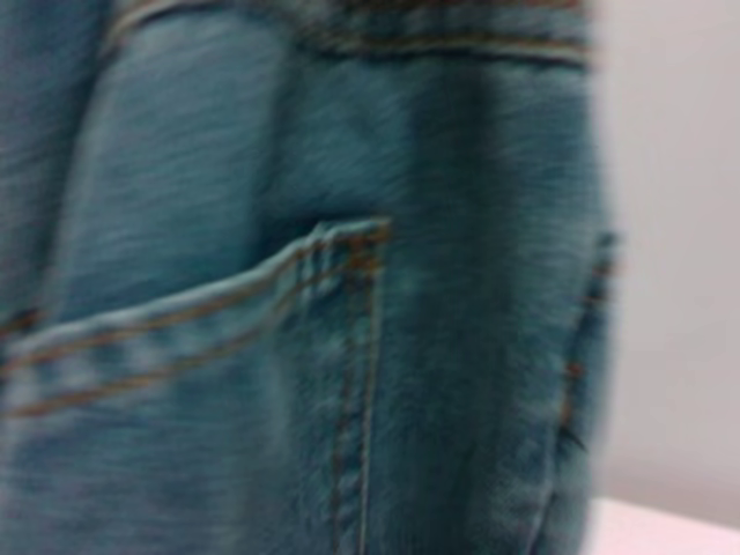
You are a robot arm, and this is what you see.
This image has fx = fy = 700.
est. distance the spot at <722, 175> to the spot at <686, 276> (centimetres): 4.8
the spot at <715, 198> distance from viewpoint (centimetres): 29.5
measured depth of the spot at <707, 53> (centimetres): 27.8
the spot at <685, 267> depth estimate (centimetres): 31.2
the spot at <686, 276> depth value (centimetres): 31.3
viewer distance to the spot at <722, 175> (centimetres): 29.0
